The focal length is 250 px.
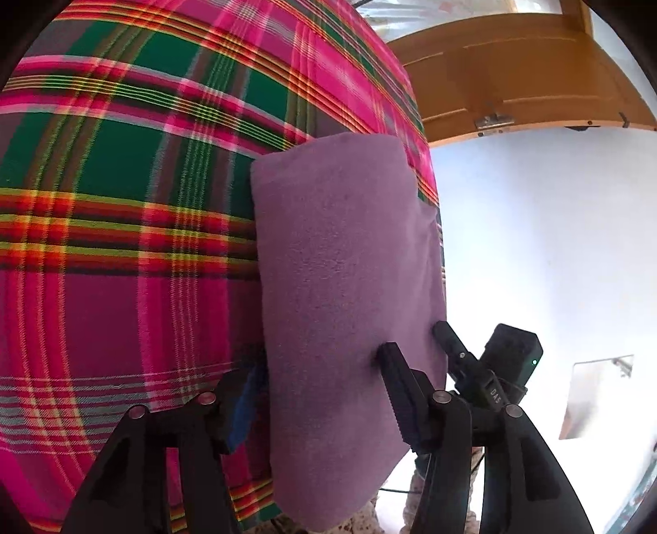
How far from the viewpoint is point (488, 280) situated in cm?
120.8

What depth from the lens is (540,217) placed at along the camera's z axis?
1000 mm

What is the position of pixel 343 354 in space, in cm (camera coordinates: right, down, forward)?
(1.0, 4.2, 14.4)

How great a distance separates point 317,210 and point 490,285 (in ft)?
4.566

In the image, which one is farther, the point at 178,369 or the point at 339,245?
the point at 339,245

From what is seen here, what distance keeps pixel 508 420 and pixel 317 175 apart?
0.537 feet

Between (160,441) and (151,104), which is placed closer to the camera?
(160,441)

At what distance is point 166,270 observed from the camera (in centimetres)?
11.5

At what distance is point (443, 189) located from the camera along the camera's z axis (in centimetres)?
136.2

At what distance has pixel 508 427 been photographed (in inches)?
2.69

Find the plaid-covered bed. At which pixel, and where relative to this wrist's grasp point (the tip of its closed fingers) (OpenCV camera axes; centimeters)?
(123,206), offset (-10.3, -7.4, -3.6)

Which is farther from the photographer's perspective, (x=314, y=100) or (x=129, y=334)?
(x=314, y=100)

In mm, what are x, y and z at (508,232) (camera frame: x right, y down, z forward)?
(1003, -276, 1133)

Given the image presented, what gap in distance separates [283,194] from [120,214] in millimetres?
94

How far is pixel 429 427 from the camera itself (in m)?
0.082

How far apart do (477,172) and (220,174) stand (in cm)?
156.2

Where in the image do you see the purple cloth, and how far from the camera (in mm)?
[345,263], 150 mm

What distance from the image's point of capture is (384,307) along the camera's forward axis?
0.539ft

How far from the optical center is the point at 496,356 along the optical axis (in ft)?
0.722
